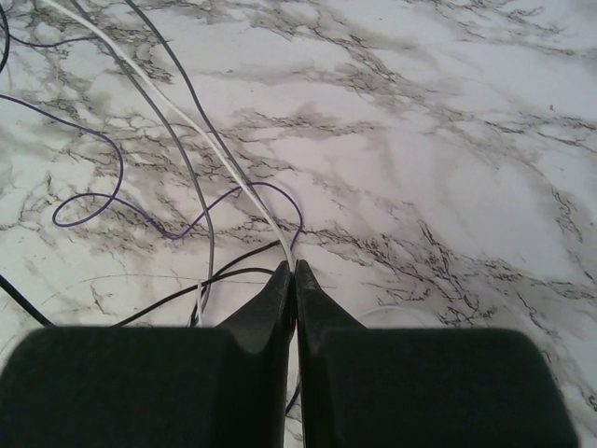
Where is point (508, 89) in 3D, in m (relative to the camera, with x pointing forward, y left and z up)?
(0.310, -0.178, 0.117)

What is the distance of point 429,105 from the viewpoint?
0.309 meters

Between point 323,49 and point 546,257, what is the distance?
0.256 meters

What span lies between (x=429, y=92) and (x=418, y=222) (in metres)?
0.124

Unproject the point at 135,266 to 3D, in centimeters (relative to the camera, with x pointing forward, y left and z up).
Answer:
(27.1, 12.2, -3.0)

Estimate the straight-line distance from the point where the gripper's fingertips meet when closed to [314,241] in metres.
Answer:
0.122

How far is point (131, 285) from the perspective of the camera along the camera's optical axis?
0.873 ft

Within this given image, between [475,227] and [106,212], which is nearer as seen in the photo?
[475,227]

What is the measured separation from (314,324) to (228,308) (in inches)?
7.18

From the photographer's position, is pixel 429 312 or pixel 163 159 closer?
pixel 429 312

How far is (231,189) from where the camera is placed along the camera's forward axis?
0.291 metres

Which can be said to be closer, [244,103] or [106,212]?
[106,212]

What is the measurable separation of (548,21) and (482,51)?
0.073m

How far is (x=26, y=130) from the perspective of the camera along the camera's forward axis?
0.330 metres

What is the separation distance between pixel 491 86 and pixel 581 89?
0.240 feet

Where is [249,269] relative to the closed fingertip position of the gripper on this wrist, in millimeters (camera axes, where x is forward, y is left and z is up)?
(116, 31, -13)

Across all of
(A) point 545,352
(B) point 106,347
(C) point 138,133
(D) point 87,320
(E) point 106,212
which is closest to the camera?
(B) point 106,347

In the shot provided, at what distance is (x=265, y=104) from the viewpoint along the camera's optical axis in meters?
0.322

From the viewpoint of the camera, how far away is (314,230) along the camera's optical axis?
273 mm

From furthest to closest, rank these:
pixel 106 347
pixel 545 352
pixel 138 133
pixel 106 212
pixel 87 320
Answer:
pixel 138 133 → pixel 106 212 → pixel 87 320 → pixel 545 352 → pixel 106 347

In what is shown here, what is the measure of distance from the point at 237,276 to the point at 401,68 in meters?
0.233

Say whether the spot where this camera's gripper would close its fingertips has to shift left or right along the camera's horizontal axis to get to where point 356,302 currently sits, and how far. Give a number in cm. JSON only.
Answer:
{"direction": "right", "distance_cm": 4.4}

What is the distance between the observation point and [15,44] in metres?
0.375

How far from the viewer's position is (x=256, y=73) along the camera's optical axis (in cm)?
33.6

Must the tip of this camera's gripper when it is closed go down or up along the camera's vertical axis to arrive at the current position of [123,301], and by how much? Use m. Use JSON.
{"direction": "down", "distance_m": 0.036}

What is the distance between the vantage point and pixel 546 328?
0.771 feet

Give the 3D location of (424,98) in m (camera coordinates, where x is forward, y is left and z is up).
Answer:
(0.312, -0.107, 0.109)
